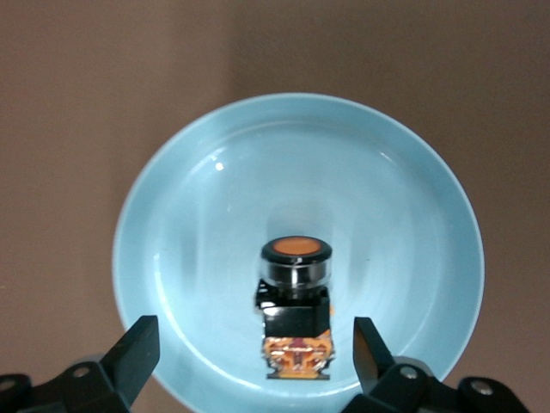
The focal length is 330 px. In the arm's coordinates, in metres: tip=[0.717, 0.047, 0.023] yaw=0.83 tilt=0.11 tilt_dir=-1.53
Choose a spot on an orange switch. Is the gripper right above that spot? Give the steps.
Orange switch: pixel (296, 300)
Going straight down, the gripper lands at: (261, 316)
Offset right in the picture: about 0.020 m
Offset up in the picture: about 0.020 m
Picture right, in the arm's axes = (cos(yaw), sin(yaw)) = (cos(0.83), sin(0.83)) = (0.675, 0.738)
Picture up, in the arm's axes = (-sin(yaw), cos(yaw)) = (-0.738, 0.675)
Move = offset right * picture right + offset up * picture up = 0.020 * (0.675, 0.738) + 0.020 * (-0.738, 0.675) = (-0.001, 0.028) m
Target = tip + move = (0.717, 0.047) + (-0.001, 0.028) = (0.716, 0.075) m
Distance to move = sqrt((-0.001)^2 + 0.028^2) = 0.028 m
Lined up (within 0.02 m)? 0.028 >= 0.02, so no
